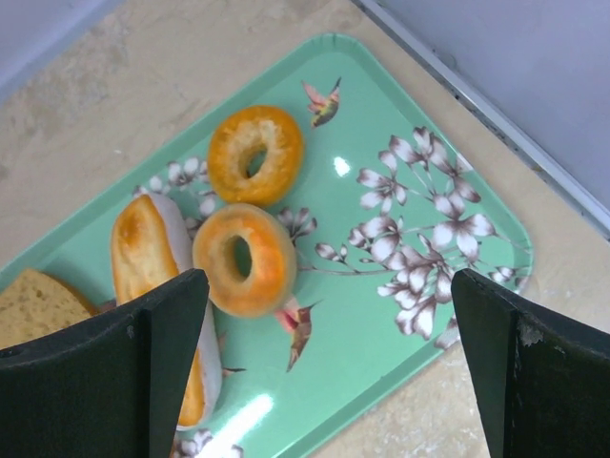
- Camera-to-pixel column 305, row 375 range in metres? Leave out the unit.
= 0.359
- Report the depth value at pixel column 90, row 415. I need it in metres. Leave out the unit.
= 0.081
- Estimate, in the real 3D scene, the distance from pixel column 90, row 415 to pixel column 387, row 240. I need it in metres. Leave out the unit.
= 0.310
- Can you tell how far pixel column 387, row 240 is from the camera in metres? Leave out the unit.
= 0.367
